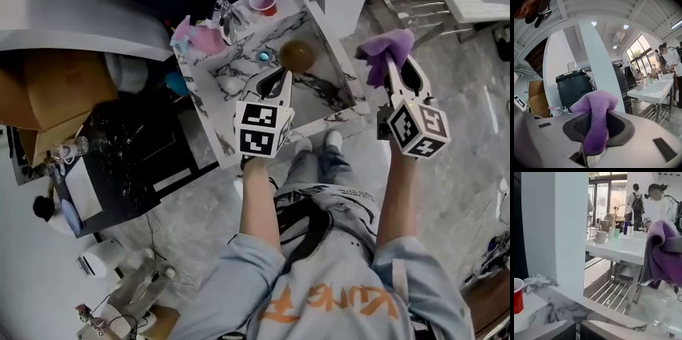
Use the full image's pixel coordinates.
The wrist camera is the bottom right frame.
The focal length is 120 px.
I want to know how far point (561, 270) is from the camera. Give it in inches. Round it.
19
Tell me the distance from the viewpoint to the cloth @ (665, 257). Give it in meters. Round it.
0.22
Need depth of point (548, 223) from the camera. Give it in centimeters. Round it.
42
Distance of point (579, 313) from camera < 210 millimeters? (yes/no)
No
